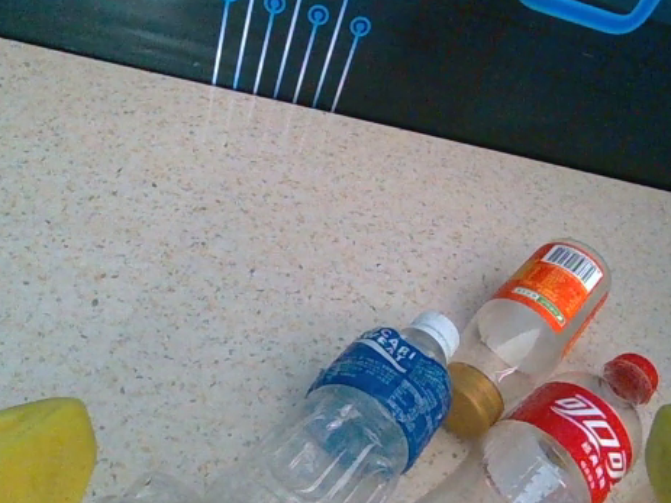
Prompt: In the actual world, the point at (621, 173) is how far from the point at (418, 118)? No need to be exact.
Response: 24 centimeters

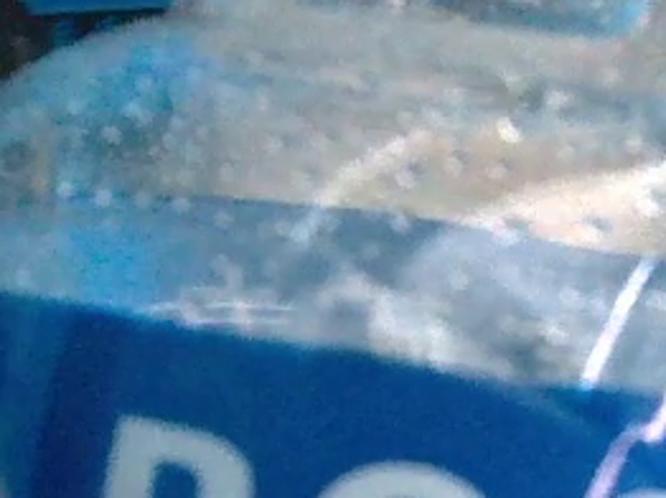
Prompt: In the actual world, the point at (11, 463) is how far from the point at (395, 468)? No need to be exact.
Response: 2 centimeters

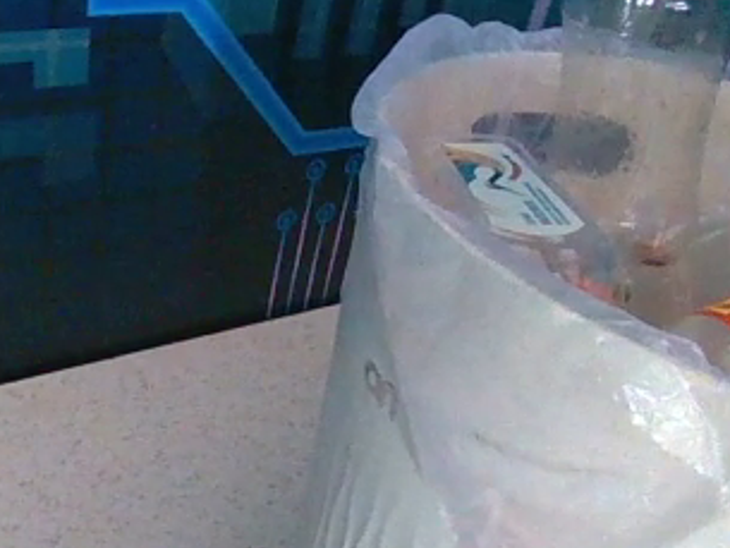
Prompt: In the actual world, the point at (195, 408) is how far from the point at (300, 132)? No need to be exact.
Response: 21 centimeters

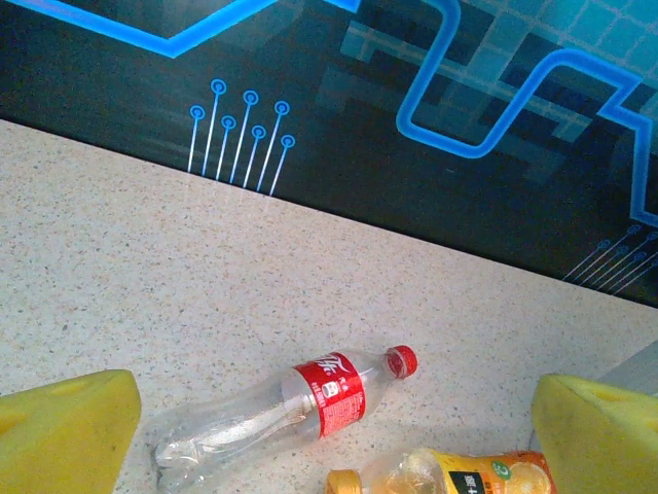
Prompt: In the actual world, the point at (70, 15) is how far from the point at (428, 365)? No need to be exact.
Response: 52 centimeters

